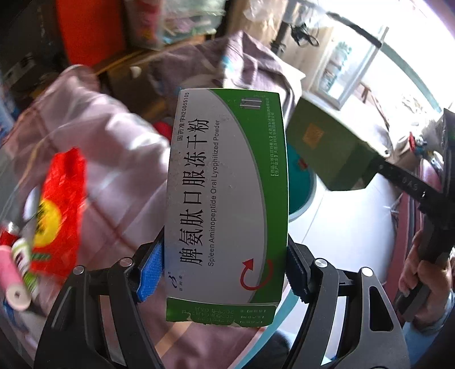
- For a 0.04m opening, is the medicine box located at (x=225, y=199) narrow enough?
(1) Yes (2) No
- (2) No
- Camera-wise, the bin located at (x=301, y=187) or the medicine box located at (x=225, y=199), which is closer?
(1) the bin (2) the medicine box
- (2) the medicine box
